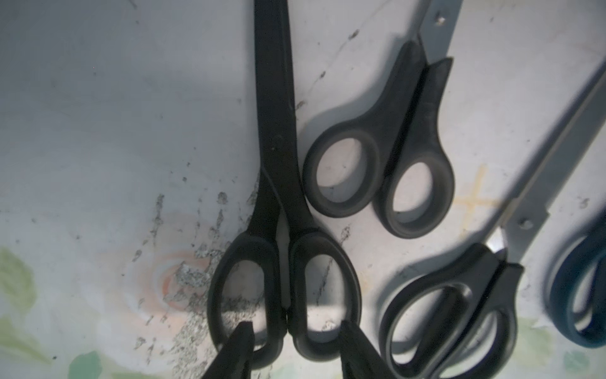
When the surface at (418, 333) and the surface at (317, 87) are compared by camera distance, the farther is the surface at (418, 333).
Along the camera's viewing axis, the black scissors seen at (278, 130) is 0.08 m out.
The surface at (140, 246) appears at a camera distance of 0.09 m.
The camera sees the surface at (444, 335) at a depth of 0.10 m.
From the surface at (444, 335) to the black scissors seen at (278, 130) it is 0.12 m.
